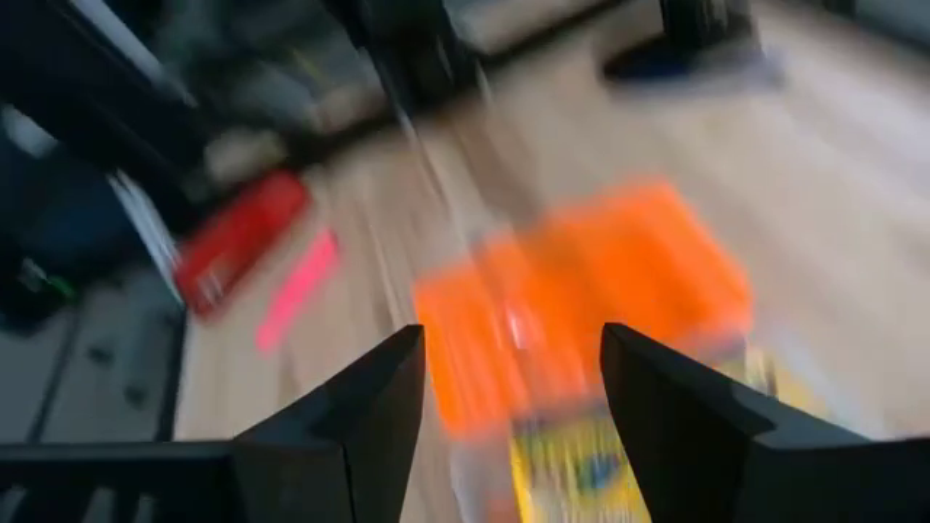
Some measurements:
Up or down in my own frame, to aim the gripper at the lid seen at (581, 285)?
The gripper should go down.
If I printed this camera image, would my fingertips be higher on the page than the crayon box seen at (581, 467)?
Yes.
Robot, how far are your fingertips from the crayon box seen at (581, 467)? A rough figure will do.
I'd put it at 22 cm.
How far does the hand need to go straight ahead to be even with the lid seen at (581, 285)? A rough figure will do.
Around 24 cm to go.
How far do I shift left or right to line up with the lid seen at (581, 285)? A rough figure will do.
Roughly 7 cm to the right.
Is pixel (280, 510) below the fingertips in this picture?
Yes.
